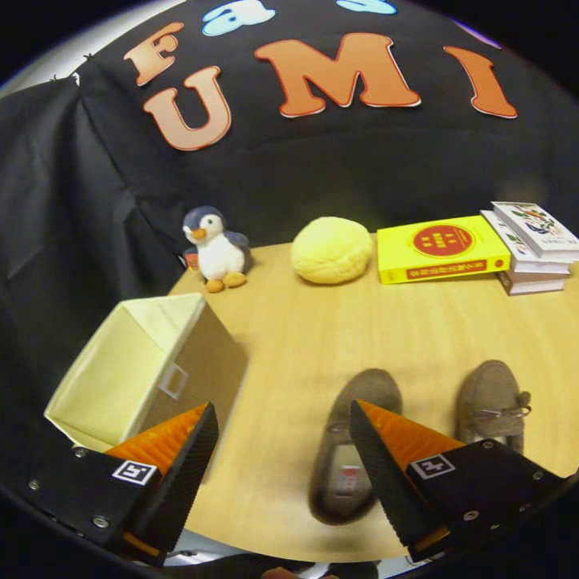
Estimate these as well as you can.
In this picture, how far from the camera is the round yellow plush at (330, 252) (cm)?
48.2 centimetres.

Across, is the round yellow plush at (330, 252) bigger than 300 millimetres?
No.

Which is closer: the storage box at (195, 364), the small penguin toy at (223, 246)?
The storage box.

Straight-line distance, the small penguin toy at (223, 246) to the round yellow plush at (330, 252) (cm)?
26.1 centimetres.

